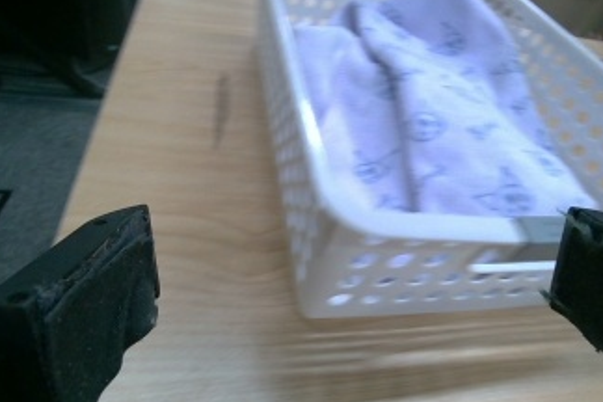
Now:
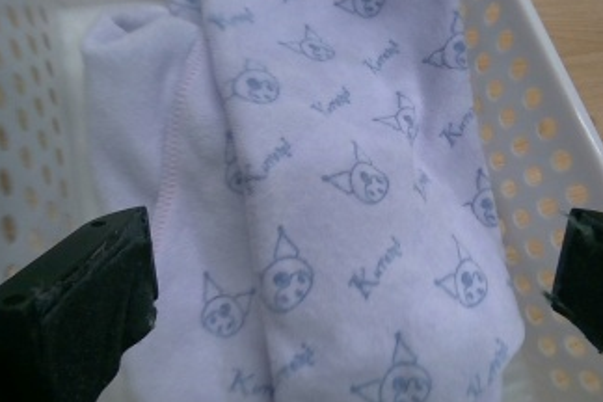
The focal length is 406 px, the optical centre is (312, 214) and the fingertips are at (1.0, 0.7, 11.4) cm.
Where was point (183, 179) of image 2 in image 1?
[343, 99]
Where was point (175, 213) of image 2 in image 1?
[337, 118]
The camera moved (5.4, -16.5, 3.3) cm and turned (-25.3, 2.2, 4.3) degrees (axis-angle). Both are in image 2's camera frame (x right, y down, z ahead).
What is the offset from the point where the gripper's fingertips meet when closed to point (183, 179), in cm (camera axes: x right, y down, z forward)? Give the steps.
In image 1: (343, 99)
Lens distortion: small
With the camera's turn undone = (343, 99) rotated by (25.3, -2.2, -4.3) degrees = (314, -142)
Disparity in y = -142 - 179 = -321 px
Pixels from centre = -142 - 214 = -356 px
Depth = (focal length * move down - pixels from centre * move ahead) / disparity = (406 * (-16.5) - (-356) * 3.3) / (-321) = (-6699 - (-1174.8)) / (-321) = -5524.2 / (-321) = 17.2 cm
Right of the camera = (x - centre x) * depth / focal length = (183 - 312) * 17.2 / 406 = -5.5 cm
Down from the camera = (y - centre y) * depth / focal length = (179 - 214) * 17.2 / 406 = -1.5 cm
From the fingertips = (right, down, depth) - fingertips = (-5.5, -1.5, 17.2) - (1.0, 0.7, 11.4) = (-6.5, -2.2, 5.8) cm
Would closing now pinch that exact spot? no
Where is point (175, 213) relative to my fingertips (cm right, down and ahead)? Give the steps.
In image 1: (337, 118)
Lens distortion: small
With the camera's turn undone = (337, 118) rotated by (25.3, -2.2, -4.3) degrees = (308, -111)
Disparity in y = -111 - 213 = -324 px
Pixels from centre = -111 - 214 = -325 px
Depth = (focal length * move down - pixels from centre * move ahead) / disparity = (406 * (-16.5) - (-325) * 3.3) / (-324) = (-6699 - (-1072.5)) / (-324) = -5626.5 / (-324) = 17.4 cm
Right of the camera = (x - centre x) * depth / focal length = (175 - 312) * 17.4 / 406 = -5.9 cm
Down from the camera = (y - centre y) * depth / focal length = (213 - 214) * 17.4 / 406 = 0.0 cm
From the fingertips = (right, down, depth) - fingertips = (-5.9, 0.0, 17.4) - (1.0, 0.7, 11.4) = (-6.9, -0.7, 6.0) cm
Would closing now pinch that exact spot? no
